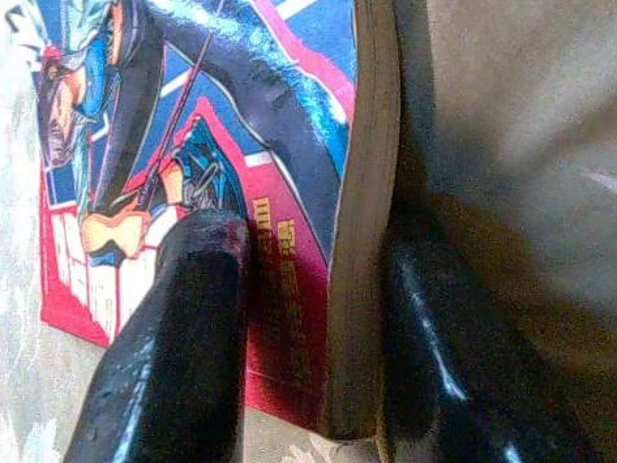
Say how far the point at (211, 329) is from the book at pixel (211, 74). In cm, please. 7.0 cm
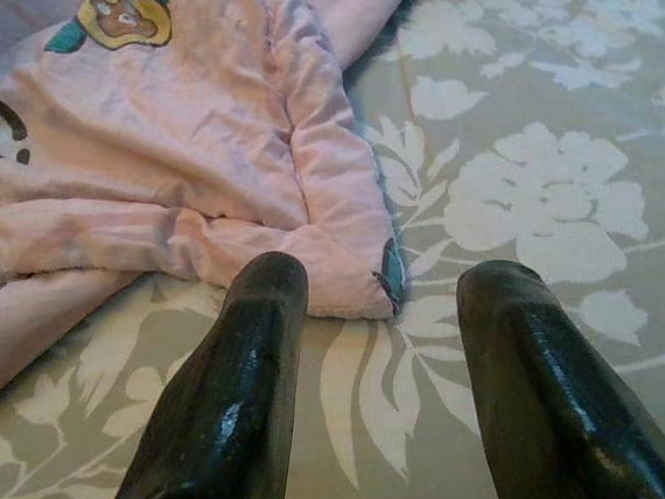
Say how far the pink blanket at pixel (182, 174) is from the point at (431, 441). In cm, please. 19.8 cm
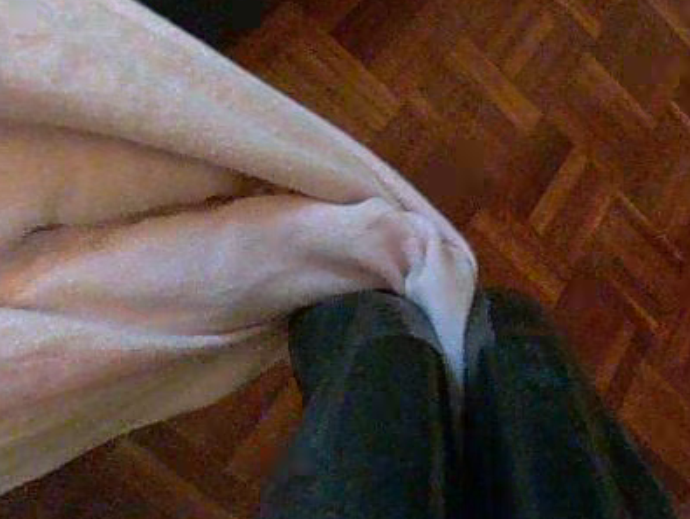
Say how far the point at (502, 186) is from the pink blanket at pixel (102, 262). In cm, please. 80.9 cm
